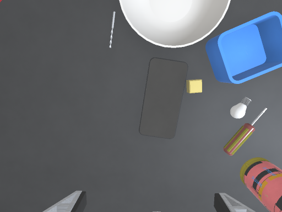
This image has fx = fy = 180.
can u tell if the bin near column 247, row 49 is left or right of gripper right
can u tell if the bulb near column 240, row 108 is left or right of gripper right
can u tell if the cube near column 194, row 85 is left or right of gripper right
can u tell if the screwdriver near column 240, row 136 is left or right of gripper right
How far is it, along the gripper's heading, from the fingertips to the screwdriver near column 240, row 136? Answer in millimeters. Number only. 247
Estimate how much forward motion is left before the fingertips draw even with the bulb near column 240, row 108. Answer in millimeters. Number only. 244
